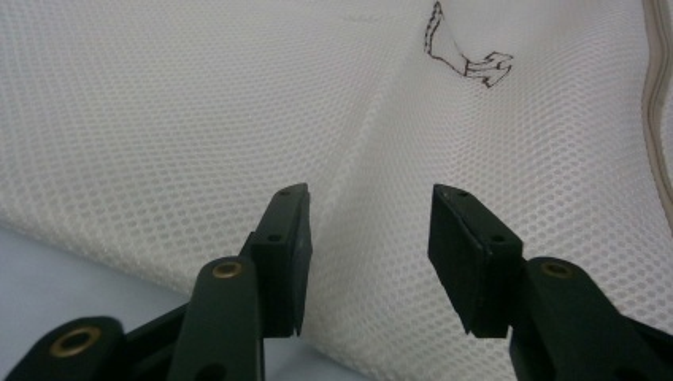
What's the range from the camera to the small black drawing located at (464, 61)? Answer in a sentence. The small black drawing located at (464, 61) has a depth from the camera of 23.3 centimeters.
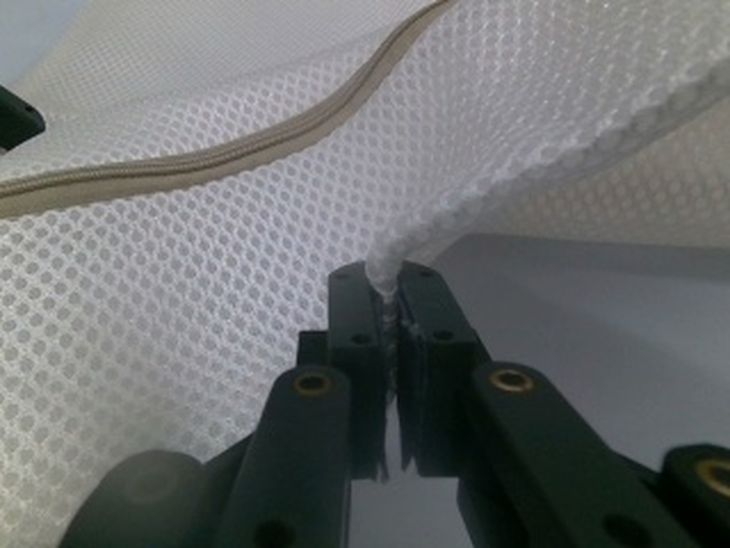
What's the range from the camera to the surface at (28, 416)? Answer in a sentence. The surface at (28, 416) has a depth from the camera of 11.3 centimeters.
